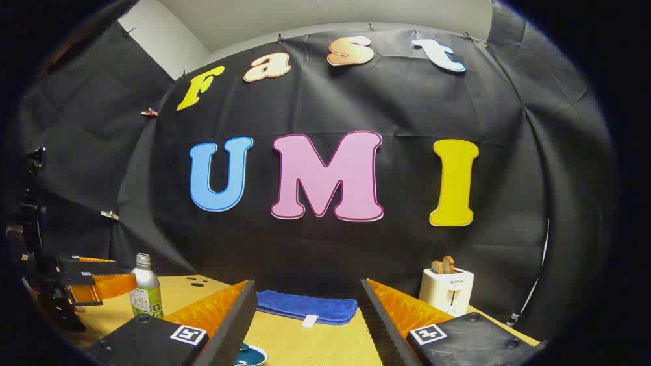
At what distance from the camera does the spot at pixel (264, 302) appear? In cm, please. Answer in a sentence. The z-distance from the camera to the spot at pixel (264, 302) is 56.8 centimeters.
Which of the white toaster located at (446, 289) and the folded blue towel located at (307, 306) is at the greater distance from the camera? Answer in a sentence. Out of the white toaster located at (446, 289) and the folded blue towel located at (307, 306), the one further from the camera is the folded blue towel.
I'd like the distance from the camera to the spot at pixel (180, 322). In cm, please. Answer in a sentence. The depth of the spot at pixel (180, 322) is 6.3 centimeters.
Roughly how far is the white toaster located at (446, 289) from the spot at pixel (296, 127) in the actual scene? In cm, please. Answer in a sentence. Going straight from the white toaster located at (446, 289) to the spot at pixel (296, 127) covers 80.7 centimeters.
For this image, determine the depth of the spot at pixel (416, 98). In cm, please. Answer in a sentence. The camera is separated from the spot at pixel (416, 98) by 70.0 centimeters.
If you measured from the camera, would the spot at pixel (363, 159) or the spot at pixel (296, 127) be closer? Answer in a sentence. Of the spot at pixel (363, 159) and the spot at pixel (296, 127), the camera is closer to the spot at pixel (363, 159).
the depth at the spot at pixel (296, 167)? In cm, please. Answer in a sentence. The depth of the spot at pixel (296, 167) is 75.7 centimeters.
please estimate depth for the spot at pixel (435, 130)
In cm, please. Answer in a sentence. The distance from the camera to the spot at pixel (435, 130) is 64.0 centimeters.
